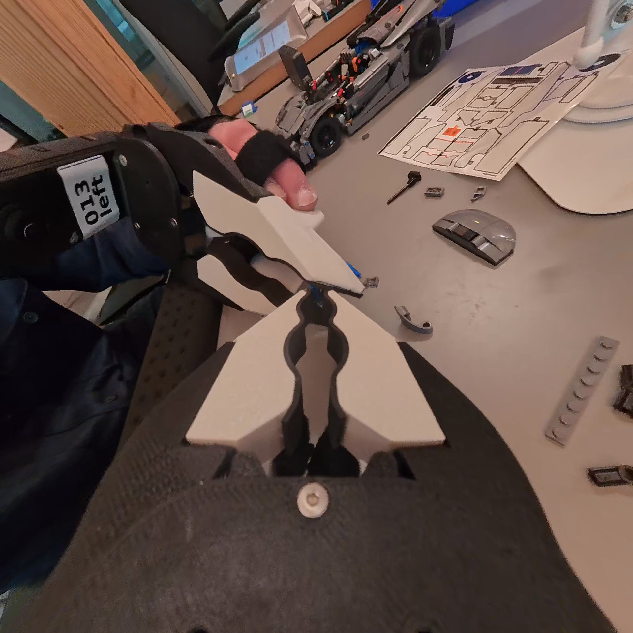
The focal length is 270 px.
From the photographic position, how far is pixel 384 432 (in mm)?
65

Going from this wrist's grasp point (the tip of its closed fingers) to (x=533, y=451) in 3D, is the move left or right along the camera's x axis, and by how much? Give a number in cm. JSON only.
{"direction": "right", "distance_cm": 11.4}

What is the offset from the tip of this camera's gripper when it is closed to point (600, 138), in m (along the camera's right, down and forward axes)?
(0.215, -0.120, 0.048)

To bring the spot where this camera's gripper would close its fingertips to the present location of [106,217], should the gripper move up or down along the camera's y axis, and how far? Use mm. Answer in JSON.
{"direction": "up", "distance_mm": 46}

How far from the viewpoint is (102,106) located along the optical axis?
0.570 meters

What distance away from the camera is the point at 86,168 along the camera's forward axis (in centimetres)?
14.1

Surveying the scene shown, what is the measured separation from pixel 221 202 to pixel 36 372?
1.121 feet

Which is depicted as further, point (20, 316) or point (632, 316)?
point (20, 316)

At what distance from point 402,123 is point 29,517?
23.54 inches

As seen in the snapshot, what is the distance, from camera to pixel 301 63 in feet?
1.599

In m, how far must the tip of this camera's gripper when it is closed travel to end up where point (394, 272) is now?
0.109

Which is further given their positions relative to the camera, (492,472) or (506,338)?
(506,338)

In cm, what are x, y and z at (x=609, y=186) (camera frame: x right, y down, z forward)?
(20.1, -8.9, 18.2)

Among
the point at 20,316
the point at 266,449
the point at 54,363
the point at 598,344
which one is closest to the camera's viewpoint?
the point at 266,449

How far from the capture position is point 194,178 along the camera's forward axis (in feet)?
0.448

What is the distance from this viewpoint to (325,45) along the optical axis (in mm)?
589

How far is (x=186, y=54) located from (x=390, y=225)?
4.385 feet

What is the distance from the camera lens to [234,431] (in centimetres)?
6.5

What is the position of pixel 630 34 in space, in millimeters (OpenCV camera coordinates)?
(271, -244, 230)

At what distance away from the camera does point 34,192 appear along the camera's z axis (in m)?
0.120

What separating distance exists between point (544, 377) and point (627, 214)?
0.125 meters

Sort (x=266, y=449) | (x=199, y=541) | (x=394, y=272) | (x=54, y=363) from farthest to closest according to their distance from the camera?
1. (x=54, y=363)
2. (x=394, y=272)
3. (x=266, y=449)
4. (x=199, y=541)

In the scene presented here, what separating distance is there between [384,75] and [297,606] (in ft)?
1.556

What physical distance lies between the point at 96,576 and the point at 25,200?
0.500 ft

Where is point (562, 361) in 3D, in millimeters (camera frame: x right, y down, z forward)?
(141, 26, 152)

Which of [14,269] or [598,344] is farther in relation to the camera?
[598,344]

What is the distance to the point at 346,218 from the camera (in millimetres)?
298
